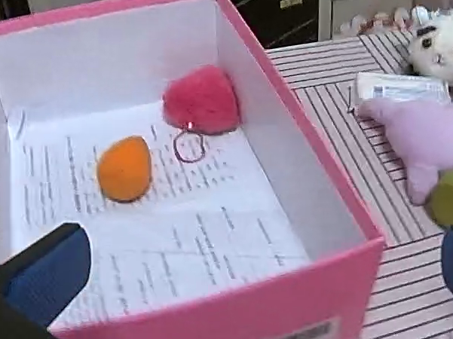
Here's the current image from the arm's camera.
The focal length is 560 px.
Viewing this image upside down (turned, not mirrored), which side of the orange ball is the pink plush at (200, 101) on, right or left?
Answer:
left
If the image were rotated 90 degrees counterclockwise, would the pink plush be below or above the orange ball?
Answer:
above
